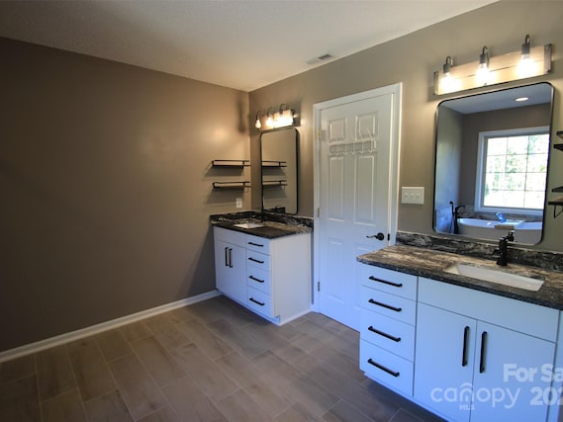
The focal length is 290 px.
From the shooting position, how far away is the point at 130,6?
1876 mm

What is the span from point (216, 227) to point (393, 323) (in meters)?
2.27

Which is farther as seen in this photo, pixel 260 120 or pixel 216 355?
pixel 260 120

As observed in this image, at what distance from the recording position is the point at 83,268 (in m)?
2.73

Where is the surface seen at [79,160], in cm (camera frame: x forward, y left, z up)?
(265, 180, 45)

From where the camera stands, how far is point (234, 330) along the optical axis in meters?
2.79

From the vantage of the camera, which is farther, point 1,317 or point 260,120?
point 260,120

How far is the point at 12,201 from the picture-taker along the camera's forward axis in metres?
2.38

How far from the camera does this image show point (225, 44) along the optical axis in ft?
7.89

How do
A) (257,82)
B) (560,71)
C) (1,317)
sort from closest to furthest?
(560,71), (1,317), (257,82)

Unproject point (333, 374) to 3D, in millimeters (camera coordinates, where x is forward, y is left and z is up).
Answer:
(2134, -388, -1204)

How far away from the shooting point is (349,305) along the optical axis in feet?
9.08

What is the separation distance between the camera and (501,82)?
1.77 metres

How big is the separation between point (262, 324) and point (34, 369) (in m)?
1.83

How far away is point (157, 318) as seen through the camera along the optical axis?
3072mm

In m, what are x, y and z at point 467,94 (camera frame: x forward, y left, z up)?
(1.92, -1.25, 0.78)

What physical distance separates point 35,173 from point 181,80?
1621mm

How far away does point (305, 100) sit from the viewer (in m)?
3.00

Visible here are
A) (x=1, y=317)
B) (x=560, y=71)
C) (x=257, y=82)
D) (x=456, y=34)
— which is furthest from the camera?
(x=257, y=82)

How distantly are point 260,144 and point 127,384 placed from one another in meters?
2.68

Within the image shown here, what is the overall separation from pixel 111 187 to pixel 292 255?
186cm

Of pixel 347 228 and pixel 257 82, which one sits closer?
pixel 347 228

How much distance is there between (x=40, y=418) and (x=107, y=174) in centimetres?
190
